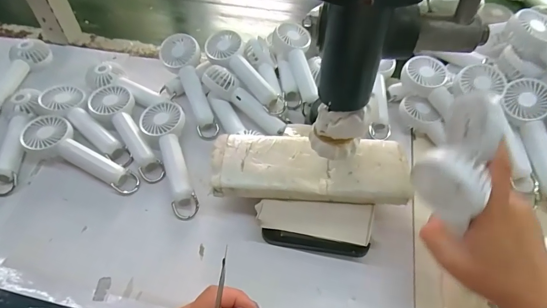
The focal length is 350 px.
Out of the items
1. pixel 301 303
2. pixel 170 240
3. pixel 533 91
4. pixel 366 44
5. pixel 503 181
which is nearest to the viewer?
pixel 366 44

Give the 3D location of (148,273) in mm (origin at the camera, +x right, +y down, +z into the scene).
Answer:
(-131, 125, 363)

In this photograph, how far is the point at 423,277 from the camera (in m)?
0.359

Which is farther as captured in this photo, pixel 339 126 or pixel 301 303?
pixel 301 303

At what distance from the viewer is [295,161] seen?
1.271 feet

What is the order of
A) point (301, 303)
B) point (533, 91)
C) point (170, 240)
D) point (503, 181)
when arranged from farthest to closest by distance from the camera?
1. point (533, 91)
2. point (170, 240)
3. point (301, 303)
4. point (503, 181)

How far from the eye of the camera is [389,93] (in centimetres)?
50.7

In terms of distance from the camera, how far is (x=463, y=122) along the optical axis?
0.926ft

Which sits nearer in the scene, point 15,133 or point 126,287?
point 126,287

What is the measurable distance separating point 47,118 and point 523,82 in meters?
0.609

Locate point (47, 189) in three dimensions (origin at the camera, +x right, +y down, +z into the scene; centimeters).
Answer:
(-27.5, 4.3, 42.4)

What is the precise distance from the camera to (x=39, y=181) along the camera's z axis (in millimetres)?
434

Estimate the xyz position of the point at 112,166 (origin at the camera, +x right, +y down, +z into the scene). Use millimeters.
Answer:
(-192, 15, 415)

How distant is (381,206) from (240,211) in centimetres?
15.7

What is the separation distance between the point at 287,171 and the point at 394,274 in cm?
15.4

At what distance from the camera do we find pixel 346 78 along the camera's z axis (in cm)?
26.4

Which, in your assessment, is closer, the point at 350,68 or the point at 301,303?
the point at 350,68

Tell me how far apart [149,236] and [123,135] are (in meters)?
0.145

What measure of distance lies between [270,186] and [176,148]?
0.142m

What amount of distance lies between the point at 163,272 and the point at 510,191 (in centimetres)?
33.1

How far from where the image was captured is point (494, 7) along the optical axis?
638 mm

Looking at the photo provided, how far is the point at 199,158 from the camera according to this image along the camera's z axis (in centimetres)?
45.4

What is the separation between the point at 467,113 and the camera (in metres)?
0.282
